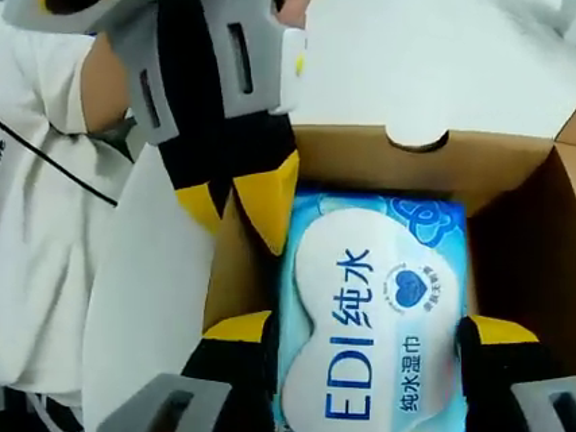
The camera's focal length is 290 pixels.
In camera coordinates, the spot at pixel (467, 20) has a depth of 29.9cm.
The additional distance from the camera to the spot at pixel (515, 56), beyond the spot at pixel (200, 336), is 6.7cm.
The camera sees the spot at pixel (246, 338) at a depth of 9.1cm.
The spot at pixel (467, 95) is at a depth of 22.9cm.
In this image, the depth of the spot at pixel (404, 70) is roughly 25.9cm.
